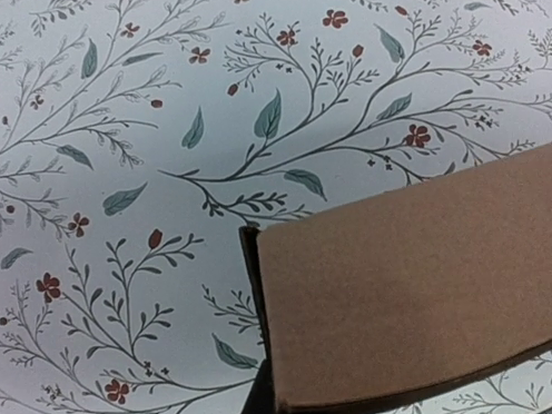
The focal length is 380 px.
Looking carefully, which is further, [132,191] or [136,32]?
[136,32]

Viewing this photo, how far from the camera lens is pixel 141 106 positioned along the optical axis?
0.741 ft

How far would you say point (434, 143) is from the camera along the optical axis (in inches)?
8.23

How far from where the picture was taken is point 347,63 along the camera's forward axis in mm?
222

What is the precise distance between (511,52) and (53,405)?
1.282ft

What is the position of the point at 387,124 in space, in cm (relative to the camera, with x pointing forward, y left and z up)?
(21.3, -6.6, 4.8)

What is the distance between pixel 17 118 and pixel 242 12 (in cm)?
18.4

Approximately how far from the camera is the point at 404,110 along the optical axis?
0.701 feet

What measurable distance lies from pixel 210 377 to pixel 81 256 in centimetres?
10.6

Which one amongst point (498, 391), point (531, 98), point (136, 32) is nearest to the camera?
point (498, 391)

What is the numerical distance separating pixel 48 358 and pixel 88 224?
0.09 meters

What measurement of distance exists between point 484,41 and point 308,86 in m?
0.13

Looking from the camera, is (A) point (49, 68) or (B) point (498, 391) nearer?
(B) point (498, 391)

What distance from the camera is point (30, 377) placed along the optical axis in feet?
0.65

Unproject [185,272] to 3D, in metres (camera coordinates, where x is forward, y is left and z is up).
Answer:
(0.206, 0.050, -0.037)

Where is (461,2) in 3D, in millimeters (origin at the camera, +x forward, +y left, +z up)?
(226, -136, 147)

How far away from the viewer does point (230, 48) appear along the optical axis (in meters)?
0.23

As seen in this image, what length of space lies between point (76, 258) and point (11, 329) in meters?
0.08

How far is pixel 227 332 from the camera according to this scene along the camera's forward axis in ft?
0.65

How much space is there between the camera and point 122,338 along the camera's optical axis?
0.660 feet

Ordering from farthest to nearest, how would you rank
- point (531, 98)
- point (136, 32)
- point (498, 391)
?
point (136, 32), point (531, 98), point (498, 391)

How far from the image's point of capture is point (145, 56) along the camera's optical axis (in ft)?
0.76
